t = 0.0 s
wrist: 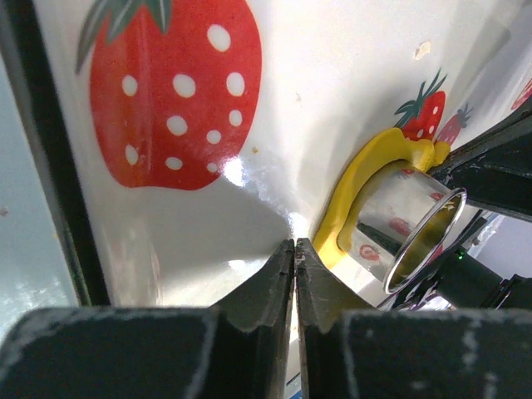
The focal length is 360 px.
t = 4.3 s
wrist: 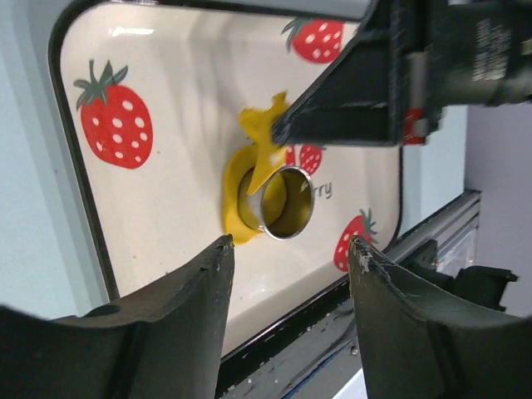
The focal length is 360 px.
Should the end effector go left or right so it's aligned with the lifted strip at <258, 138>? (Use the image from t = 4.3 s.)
left
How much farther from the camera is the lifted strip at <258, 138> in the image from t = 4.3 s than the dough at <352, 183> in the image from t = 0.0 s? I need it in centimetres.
9.2 cm
